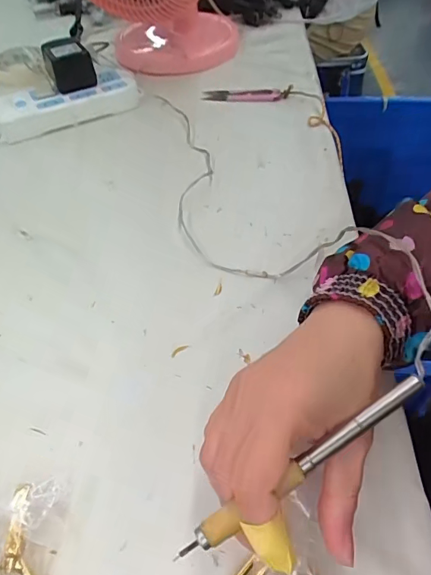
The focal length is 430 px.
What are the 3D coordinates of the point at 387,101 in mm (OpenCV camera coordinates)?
(433, -469, 1100)

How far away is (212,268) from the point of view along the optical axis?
1.246 ft

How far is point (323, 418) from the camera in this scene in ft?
0.66

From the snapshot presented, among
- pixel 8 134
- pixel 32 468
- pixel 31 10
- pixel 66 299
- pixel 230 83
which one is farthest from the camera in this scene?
pixel 31 10

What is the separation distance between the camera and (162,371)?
0.32 meters

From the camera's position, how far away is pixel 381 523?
0.808ft

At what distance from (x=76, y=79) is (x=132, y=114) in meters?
0.08

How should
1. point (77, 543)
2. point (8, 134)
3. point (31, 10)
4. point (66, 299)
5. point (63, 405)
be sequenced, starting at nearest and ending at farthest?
1. point (77, 543)
2. point (63, 405)
3. point (66, 299)
4. point (8, 134)
5. point (31, 10)

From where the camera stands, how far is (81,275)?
387 millimetres

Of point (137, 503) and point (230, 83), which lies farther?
point (230, 83)

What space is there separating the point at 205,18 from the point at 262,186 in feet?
1.55

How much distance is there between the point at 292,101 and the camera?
0.57m

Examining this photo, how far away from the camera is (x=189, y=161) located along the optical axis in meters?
0.50

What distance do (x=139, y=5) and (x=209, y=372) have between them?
54.9 centimetres

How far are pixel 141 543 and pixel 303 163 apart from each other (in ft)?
1.34

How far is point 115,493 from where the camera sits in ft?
0.87

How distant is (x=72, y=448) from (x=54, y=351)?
0.08m

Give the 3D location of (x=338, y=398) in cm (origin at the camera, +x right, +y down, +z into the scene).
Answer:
(5.8, 5.3, 20.6)

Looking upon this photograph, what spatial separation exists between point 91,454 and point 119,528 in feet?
0.17

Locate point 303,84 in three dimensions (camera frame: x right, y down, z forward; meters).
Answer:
(0.117, -0.271, 0.581)

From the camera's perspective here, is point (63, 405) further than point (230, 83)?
No

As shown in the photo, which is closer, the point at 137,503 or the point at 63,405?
the point at 137,503

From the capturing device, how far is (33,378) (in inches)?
12.51
